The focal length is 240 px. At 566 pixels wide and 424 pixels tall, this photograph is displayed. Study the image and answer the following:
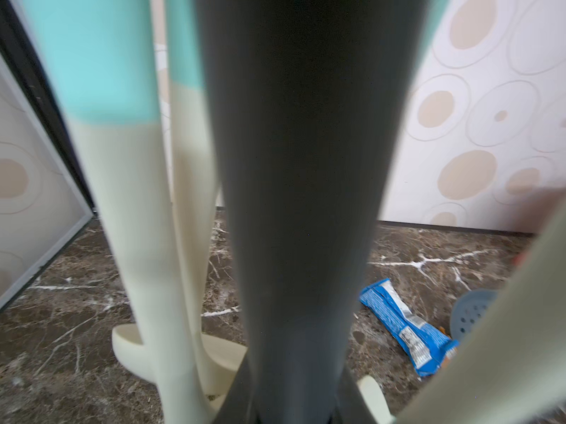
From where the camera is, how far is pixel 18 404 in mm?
262

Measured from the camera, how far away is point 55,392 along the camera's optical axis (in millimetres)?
270

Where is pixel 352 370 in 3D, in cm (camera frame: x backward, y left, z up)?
(-29.0, -8.6, -18.3)

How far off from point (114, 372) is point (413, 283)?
428 mm

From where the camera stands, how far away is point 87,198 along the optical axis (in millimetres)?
519

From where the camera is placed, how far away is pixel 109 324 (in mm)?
325

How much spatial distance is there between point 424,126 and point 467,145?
0.09m

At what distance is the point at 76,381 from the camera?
10.95 inches

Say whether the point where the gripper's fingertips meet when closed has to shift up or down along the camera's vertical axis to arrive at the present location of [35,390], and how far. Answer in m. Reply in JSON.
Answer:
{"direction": "down", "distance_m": 0.133}

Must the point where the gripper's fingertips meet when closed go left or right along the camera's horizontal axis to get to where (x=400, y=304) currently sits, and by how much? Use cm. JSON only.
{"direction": "right", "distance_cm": 16.4}

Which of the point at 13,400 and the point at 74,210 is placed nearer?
the point at 13,400

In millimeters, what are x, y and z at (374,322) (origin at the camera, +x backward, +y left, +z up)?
(-335, -131, -148)

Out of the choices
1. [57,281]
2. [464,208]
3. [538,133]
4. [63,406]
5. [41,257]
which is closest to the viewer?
[63,406]

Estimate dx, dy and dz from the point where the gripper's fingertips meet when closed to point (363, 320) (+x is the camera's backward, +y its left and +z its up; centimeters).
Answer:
(-24.2, -11.3, -9.6)

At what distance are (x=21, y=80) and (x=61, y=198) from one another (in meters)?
0.19

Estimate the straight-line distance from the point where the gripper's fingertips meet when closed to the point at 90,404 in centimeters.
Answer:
30.4

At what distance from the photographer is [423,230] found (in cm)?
48.2

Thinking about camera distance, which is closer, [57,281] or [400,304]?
[400,304]

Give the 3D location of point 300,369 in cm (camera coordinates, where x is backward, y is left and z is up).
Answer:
(-5.3, -0.4, -3.3)

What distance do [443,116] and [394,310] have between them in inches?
12.48

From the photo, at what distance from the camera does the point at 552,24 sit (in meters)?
0.31

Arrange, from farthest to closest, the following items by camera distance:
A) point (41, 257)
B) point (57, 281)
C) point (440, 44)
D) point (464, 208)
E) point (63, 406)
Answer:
point (464, 208), point (41, 257), point (57, 281), point (440, 44), point (63, 406)

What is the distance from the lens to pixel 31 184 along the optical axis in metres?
0.42

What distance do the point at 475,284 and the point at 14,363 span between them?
648 millimetres

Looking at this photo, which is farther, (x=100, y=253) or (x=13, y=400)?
(x=100, y=253)

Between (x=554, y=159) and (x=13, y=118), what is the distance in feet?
3.07

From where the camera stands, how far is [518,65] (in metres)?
0.34
